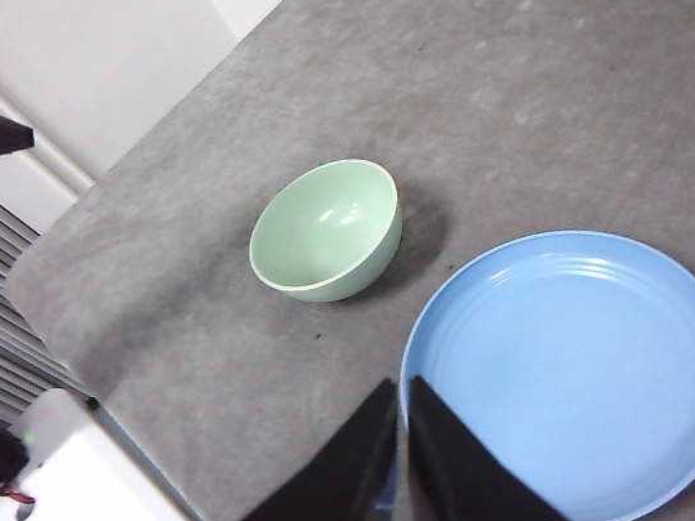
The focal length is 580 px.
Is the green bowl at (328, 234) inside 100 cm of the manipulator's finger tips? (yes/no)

Yes.

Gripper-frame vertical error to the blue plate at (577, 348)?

11.9 cm down.

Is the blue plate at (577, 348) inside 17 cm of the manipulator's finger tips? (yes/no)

No.

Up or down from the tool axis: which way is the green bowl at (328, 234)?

Down.

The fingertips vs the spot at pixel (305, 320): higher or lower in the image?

Lower.

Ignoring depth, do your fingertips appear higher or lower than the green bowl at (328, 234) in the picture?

Lower.

